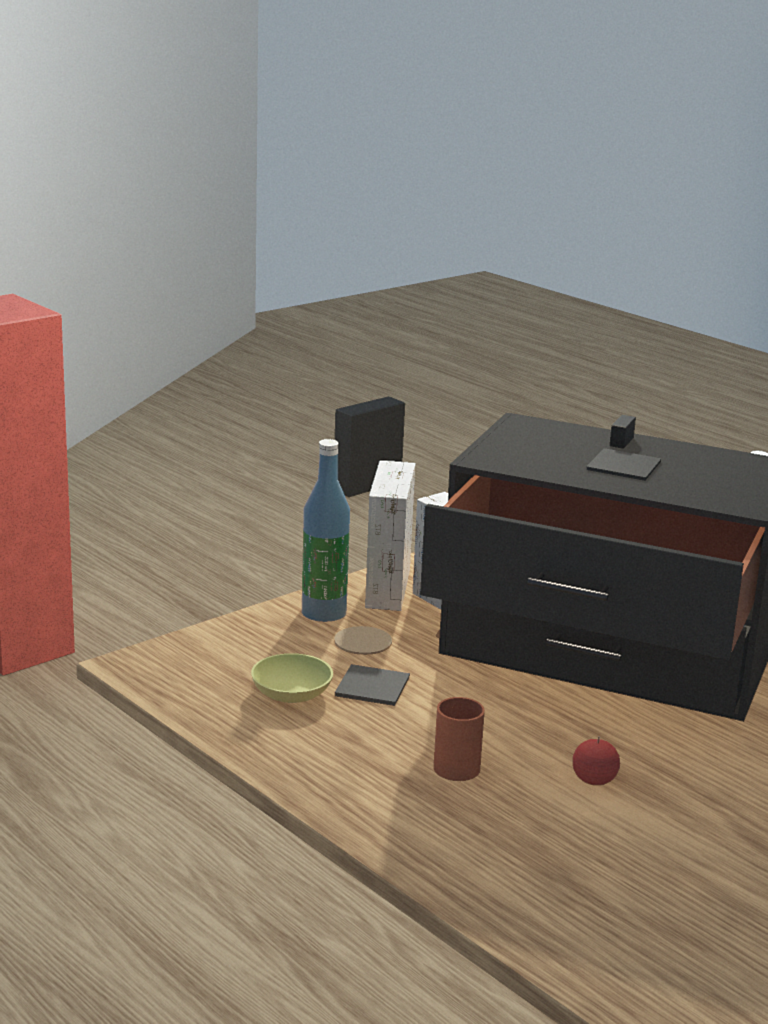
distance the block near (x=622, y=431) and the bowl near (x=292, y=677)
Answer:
2.1 feet
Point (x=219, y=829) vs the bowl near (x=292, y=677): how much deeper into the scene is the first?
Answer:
4.2 feet
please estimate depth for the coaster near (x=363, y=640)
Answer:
8.3 feet
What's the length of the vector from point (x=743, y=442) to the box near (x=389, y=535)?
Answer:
13.3 feet
